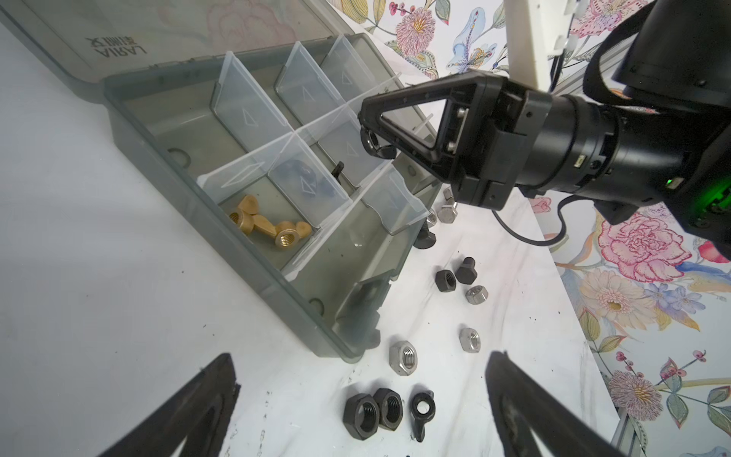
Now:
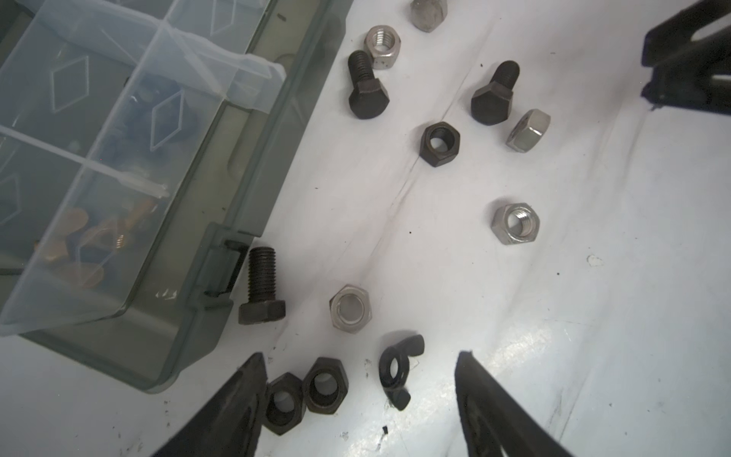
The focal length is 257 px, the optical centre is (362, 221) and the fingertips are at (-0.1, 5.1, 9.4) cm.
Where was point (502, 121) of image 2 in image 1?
[468, 284]
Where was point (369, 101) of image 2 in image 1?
[426, 241]
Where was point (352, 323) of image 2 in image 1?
[406, 369]
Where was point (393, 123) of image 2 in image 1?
[425, 257]
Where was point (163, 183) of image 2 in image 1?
[324, 222]
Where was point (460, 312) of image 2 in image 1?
[446, 384]
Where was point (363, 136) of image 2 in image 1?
[413, 256]
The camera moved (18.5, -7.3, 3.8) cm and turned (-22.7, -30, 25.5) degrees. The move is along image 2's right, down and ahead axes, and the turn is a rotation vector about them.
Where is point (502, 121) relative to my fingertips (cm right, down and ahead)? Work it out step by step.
Match in image 1: (468, 284)
Lens distortion: small
Without the rotation = (468, 284) rotated by (22.7, 30, -25.5) degrees = (702, 62)
Disparity in x = 702 − 502 = 200 px
Pixels from centre = 702 − 362 = 340 px
Depth = (focal length × move right − pixels from centre × move ahead) ÷ disparity = (257 × 18.5 − 340 × 3.8) ÷ 200 = (4754.5 − 1292) ÷ 200 = 3462.5 ÷ 200 = 17.3 cm
Right of the camera ≈ 9.5 cm
Down from the camera ≈ -6.3 cm
Offset = (right, down, depth) − fingertips = (9.5, -6.3, 17.3) − (-0.1, 5.1, 9.4) = (9.6, -11.4, 7.9) cm
Between the fingers? no
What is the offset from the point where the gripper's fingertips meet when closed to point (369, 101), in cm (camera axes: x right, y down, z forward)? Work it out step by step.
Match in image 1: (426, 241)
Lens distortion: small
Without the rotation = (426, 241) rotated by (22.7, 30, -25.5) degrees = (597, 40)
Disparity in x = 597 − 369 = 228 px
Pixels from centre = 597 − 362 = 235 px
Depth = (focal length × move right − pixels from centre × move ahead) ÷ disparity = (257 × 18.5 − 235 × 3.8) ÷ 228 = (4754.5 − 893) ÷ 228 = 3861.5 ÷ 228 = 16.9 cm
Right of the camera ≈ 0.5 cm
Down from the camera ≈ -7.4 cm
Offset = (right, down, depth) − fingertips = (0.5, -7.4, 16.9) − (-0.1, 5.1, 9.4) = (0.6, -12.5, 7.5) cm
Between the fingers? no
